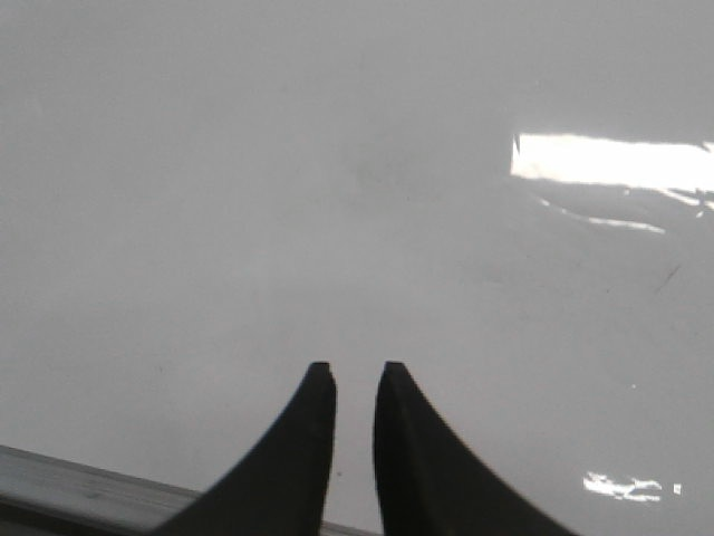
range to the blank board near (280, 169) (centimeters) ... 26.0
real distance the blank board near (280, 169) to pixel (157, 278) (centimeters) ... 7.6
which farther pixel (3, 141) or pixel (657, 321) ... pixel (3, 141)
